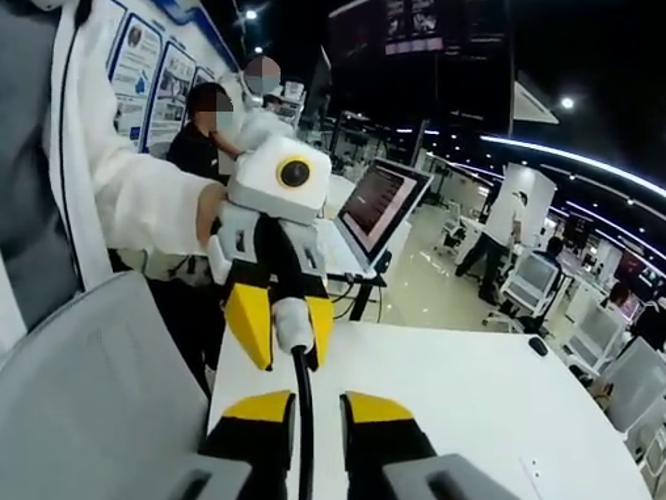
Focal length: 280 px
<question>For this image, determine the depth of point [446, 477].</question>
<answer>Relative to the camera, point [446, 477] sits at a depth of 4.6 centimeters.</answer>
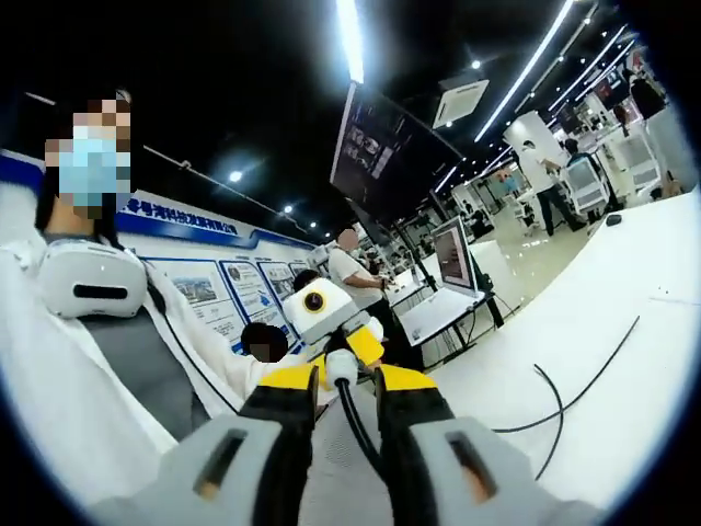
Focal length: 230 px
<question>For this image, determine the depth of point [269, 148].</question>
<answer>Relative to the camera, point [269, 148] sits at a depth of 252.9 centimeters.</answer>
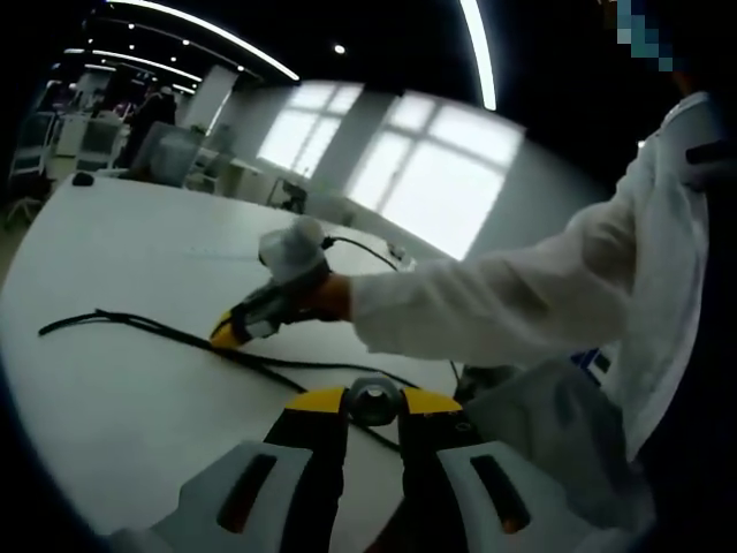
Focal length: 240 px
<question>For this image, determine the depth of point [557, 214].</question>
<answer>Relative to the camera, point [557, 214] sits at a depth of 188.3 centimeters.</answer>
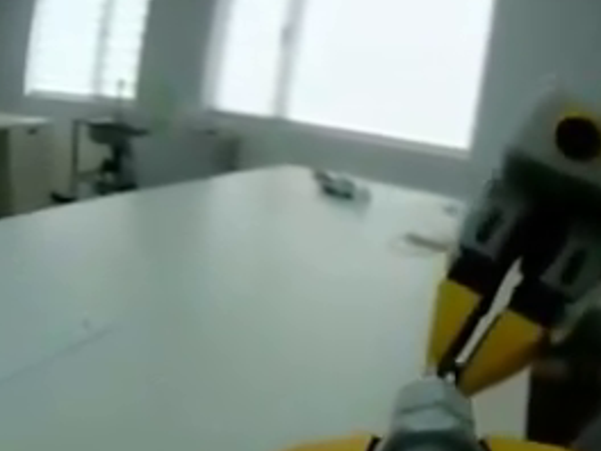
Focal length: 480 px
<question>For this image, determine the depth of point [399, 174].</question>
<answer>Relative to the camera, point [399, 174] sits at a depth of 255.5 centimeters.</answer>
